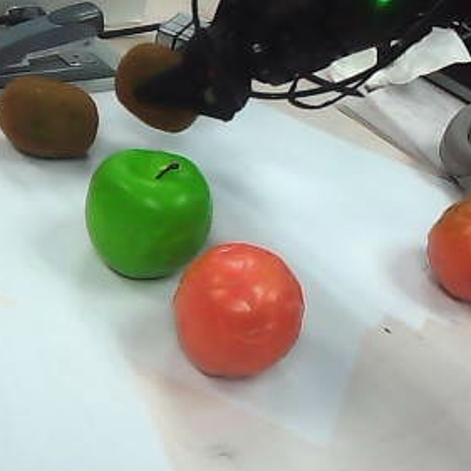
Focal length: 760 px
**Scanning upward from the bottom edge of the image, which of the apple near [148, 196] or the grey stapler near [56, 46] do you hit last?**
the grey stapler

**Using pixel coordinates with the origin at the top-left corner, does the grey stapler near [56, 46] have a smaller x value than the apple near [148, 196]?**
yes

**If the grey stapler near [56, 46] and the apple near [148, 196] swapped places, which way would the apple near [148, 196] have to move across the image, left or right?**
left

